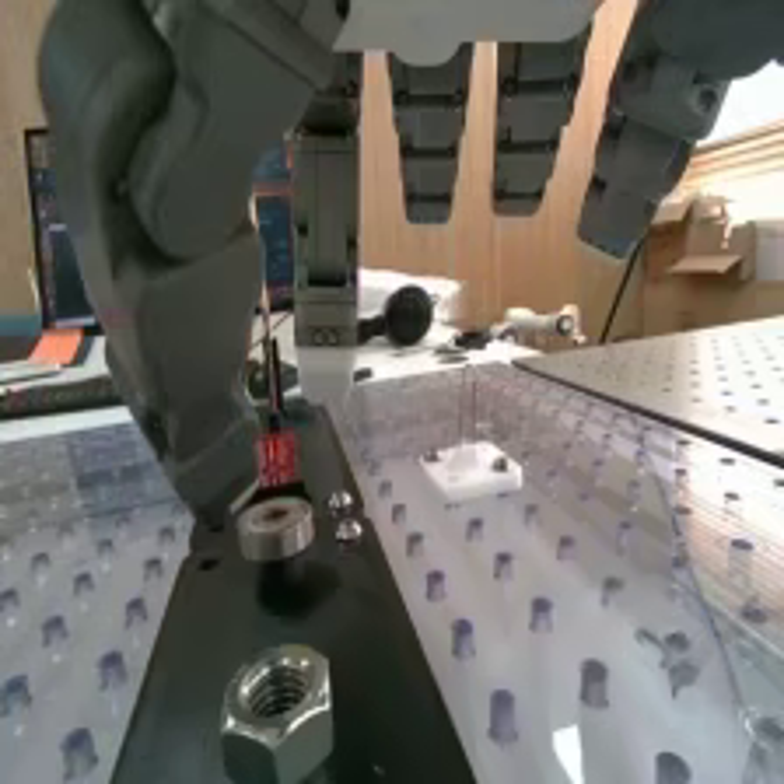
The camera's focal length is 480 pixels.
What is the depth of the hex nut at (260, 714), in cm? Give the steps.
True size ≈ 1.9 cm
Edges: (222, 714), (330, 714)
Size in pixels = 330 − 222 = 108 px
Distance from the camera = focal length × true size / size in pixels = 480 × 1.9 / 108 = 8.4 cm
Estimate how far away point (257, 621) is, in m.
0.135
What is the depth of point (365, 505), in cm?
21.3
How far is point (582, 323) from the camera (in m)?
2.957
